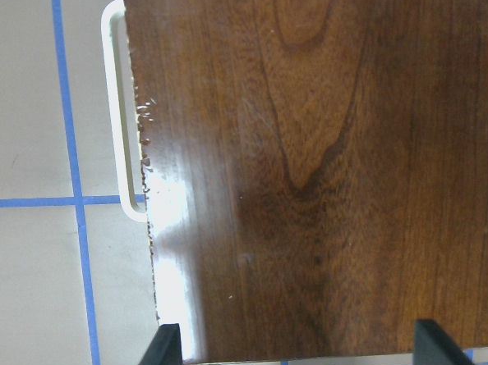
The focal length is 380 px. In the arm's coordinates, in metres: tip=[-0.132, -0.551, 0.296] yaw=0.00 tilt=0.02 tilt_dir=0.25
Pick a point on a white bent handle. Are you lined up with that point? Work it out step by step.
White bent handle: at (113, 11)
Spot straight below the gripper: (281, 264)
Gap right in the image ≈ -0.117 m
Gap up in the image ≈ 0.180 m
Image right, in the arm's axes = (cos(yaw), sin(yaw)) = (cos(0.00), sin(0.00)) = (1.000, 0.000)
Image up, in the arm's axes = (-sin(yaw), cos(yaw)) = (0.000, 1.000)
Move = gap right * image right + gap up * image up = -0.117 * (1.000, 0.000) + 0.180 * (0.000, 1.000) = (-0.117, 0.180) m
New position = tip + move = (-0.132, -0.551) + (-0.117, 0.180) = (-0.249, -0.371) m
Length of the move = sqrt((-0.117)^2 + 0.180^2) = 0.215 m
Lined up (within 0.02 m)? 0.215 >= 0.02, so no
